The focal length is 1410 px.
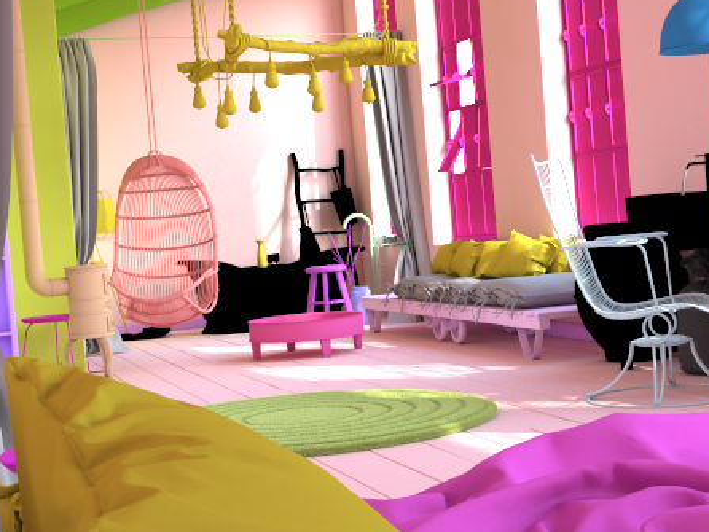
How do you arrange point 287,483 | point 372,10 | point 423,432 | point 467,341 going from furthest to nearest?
point 372,10 → point 467,341 → point 423,432 → point 287,483

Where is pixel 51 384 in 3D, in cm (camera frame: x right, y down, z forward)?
(-41, 16, 191)

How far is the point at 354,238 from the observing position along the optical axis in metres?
15.1

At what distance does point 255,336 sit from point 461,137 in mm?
3201

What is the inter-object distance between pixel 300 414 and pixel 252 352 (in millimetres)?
4372

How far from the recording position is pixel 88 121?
12459 mm

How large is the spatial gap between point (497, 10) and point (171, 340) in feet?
14.8

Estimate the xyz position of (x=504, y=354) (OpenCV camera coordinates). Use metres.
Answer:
(1.01, 0.60, 9.56)

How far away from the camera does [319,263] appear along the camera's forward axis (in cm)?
1359

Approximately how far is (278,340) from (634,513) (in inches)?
307

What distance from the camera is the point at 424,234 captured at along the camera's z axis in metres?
13.1

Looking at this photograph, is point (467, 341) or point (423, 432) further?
point (467, 341)

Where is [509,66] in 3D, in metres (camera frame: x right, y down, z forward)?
(1.20, -1.55, 11.01)

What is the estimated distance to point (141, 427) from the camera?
5.31 feet

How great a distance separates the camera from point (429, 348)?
10429mm

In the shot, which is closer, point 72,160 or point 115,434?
point 115,434

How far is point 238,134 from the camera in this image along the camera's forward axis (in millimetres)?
14723

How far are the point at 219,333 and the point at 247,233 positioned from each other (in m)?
1.66

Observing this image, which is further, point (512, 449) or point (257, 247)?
point (257, 247)

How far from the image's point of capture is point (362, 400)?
23.9 feet

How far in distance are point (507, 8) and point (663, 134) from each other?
252 cm

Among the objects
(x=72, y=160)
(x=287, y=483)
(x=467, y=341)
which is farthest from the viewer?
(x=72, y=160)

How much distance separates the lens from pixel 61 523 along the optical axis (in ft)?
4.66
